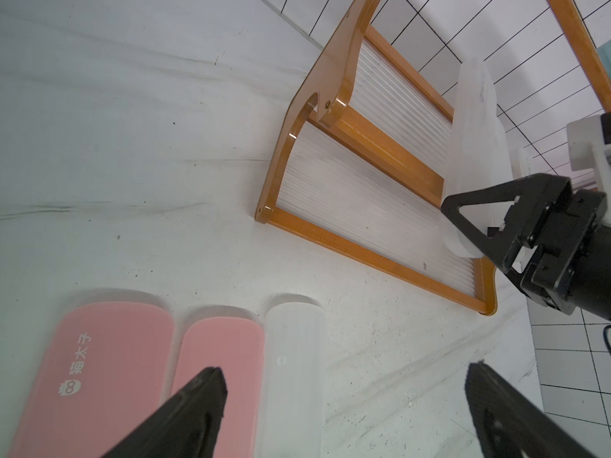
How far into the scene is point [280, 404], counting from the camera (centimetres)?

Depth: 28cm.

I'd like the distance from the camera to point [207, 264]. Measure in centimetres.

The depth is 28cm.

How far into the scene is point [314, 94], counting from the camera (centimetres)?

Point [314, 94] sits about 27cm away.

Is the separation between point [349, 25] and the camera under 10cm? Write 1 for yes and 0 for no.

0

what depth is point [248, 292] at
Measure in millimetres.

The camera is 295mm from point [248, 292].

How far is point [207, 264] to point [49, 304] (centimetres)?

That's roughly 11cm.

